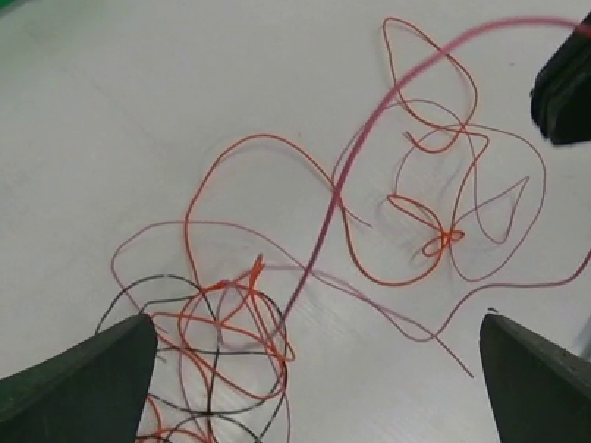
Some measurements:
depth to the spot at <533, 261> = 0.443 meters
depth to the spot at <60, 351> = 0.350 meters
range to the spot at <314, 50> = 0.469 meters
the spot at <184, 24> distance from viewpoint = 0.453 meters
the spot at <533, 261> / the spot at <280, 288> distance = 0.203 meters
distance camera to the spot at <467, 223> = 0.442 meters
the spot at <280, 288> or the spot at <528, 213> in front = the spot at <280, 288>
